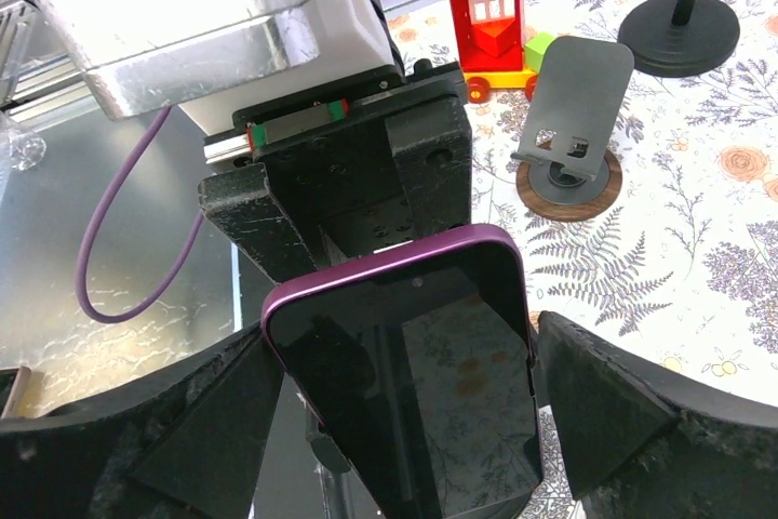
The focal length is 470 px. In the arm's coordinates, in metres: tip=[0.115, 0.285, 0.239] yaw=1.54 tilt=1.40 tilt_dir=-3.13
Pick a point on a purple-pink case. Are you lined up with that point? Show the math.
Purple-pink case: pixel (471, 235)
Going straight down, the gripper lands at: (411, 322)
Offset right in the image: about 0.024 m
Offset up in the image: about 0.007 m
Image right, in the arm's axes = (cos(yaw), sin(yaw)) = (cos(1.54), sin(1.54)) = (0.031, 1.000)
Image up, in the arm's axes = (-sin(yaw), cos(yaw)) = (-1.000, 0.031)
Move = offset right * image right + offset up * image up = 0.024 * (0.031, 1.000) + 0.007 * (-1.000, 0.031) = (-0.006, 0.024) m
Target = tip + move = (0.115, 0.285) + (-0.006, 0.024) = (0.109, 0.309) m
Length of the move = sqrt((-0.006)^2 + 0.024^2) = 0.025 m
Lined up (within 0.02 m)? 0.025 >= 0.02, so no
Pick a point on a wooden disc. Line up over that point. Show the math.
Wooden disc: pixel (560, 213)
Going straight down, the gripper lands at: (411, 322)
Offset right in the image: about 0.077 m
Offset up in the image: about 0.187 m
Image right, in the arm's axes = (cos(yaw), sin(yaw)) = (cos(1.54), sin(1.54)) = (0.031, 1.000)
Image up, in the arm's axes = (-sin(yaw), cos(yaw)) = (-1.000, 0.031)
Move = offset right * image right + offset up * image up = 0.077 * (0.031, 1.000) + 0.187 * (-1.000, 0.031) = (-0.185, 0.083) m
Target = tip + move = (0.115, 0.285) + (-0.185, 0.083) = (-0.070, 0.368) m
Length of the move = sqrt((-0.185)^2 + 0.083^2) = 0.203 m
Lined up before moving (within 0.02 m)? 0.203 >= 0.02, so no
